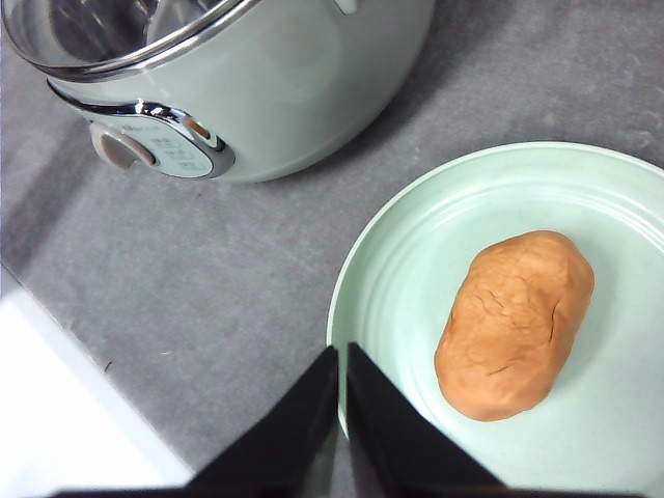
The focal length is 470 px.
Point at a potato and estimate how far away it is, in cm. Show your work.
Position in the image: (522, 301)
Edges: (476, 418), (549, 232)
Size in pixels = √((549 - 476)² + (418 - 232)²) = 200 px
Real size ≈ 8.8 cm
Distance = focal length · real size / size in pixels = 470 · 8.8 / 200 = 20.7 cm
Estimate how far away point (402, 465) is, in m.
0.072
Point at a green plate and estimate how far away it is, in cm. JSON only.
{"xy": [593, 436], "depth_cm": 21.7}
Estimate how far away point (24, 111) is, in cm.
48.9
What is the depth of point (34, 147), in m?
0.462
